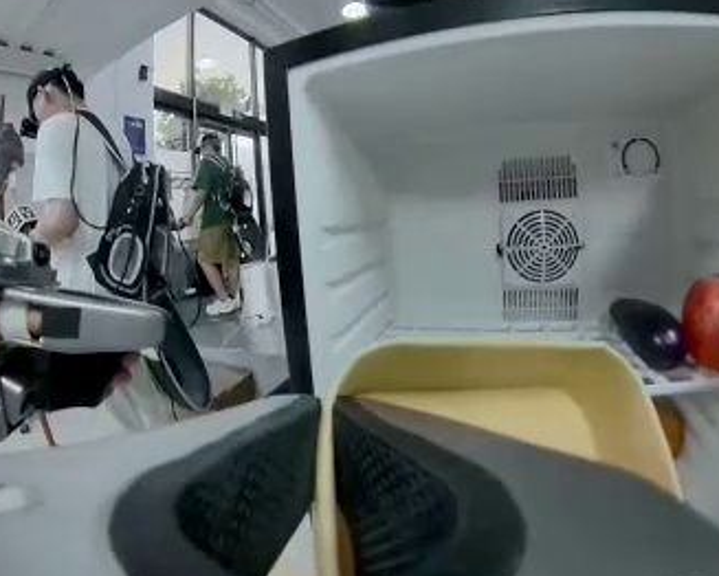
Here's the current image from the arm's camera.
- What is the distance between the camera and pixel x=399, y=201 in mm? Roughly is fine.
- 393 mm.
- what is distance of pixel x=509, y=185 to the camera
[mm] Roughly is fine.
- 353 mm.
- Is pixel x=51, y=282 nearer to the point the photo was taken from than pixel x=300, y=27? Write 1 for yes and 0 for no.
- 1
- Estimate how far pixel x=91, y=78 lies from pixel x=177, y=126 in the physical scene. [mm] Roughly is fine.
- 1593 mm.
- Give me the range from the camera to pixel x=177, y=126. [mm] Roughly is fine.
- 3873 mm.
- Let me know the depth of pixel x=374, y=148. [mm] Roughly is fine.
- 342 mm.
